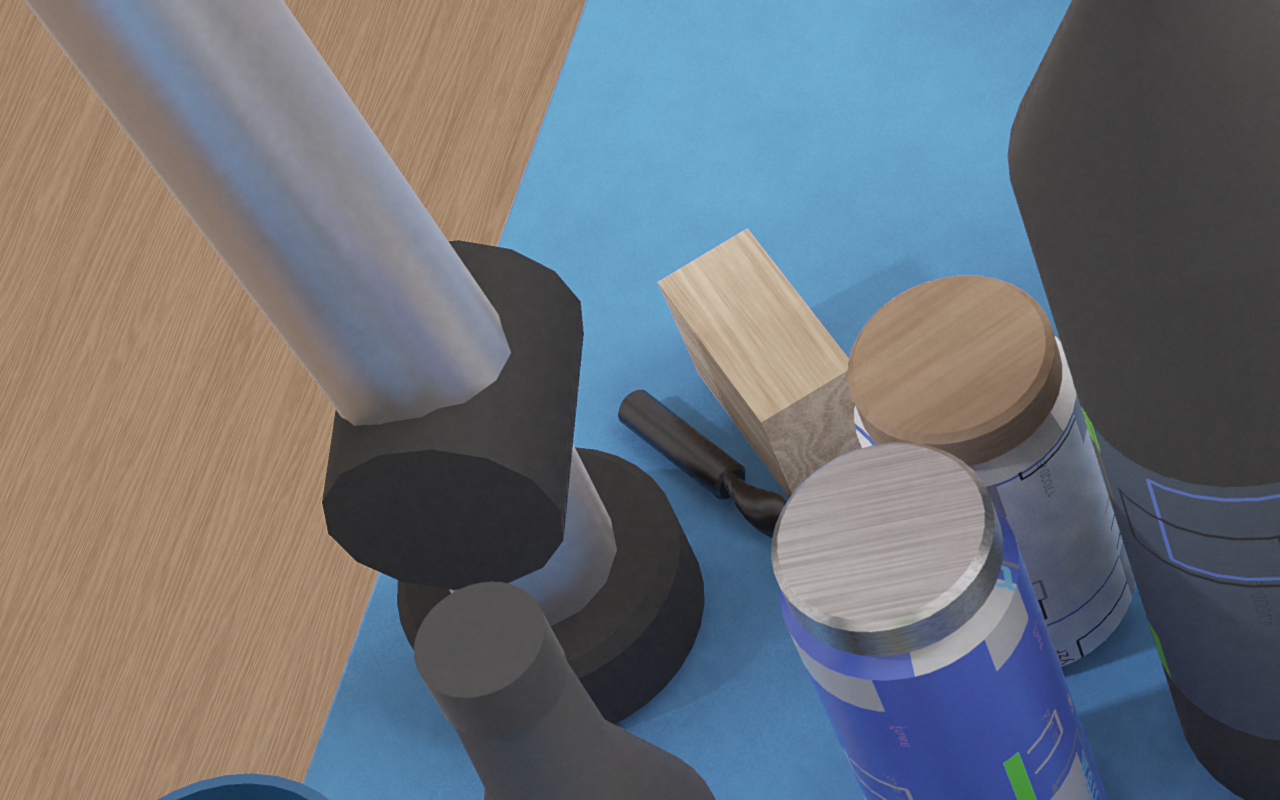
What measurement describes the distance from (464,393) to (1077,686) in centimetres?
19.6

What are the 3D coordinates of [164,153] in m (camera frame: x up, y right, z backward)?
(0.060, -0.115, -0.889)

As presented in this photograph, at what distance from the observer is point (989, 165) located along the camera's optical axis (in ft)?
3.766

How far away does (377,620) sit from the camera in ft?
3.633

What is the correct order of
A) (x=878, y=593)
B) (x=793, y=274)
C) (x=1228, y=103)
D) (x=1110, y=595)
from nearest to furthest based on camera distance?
(x=1228, y=103), (x=878, y=593), (x=1110, y=595), (x=793, y=274)

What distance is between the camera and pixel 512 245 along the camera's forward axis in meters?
1.184

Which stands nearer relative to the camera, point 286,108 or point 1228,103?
point 1228,103

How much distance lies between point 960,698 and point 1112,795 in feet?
0.395

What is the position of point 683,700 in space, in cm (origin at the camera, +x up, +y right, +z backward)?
(-8.7, 1.3, -105.8)

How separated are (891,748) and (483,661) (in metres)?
0.157

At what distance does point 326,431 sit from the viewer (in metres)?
2.329

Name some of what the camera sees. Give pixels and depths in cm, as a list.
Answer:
- jar [1010, 428]: 94.4 cm

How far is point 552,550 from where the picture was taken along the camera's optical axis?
3.255 feet

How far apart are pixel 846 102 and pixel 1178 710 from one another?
0.275m

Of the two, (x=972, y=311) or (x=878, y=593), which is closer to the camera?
(x=878, y=593)

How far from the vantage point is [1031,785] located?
0.936 metres

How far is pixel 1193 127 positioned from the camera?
0.784 m

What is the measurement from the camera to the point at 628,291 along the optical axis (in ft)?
3.801
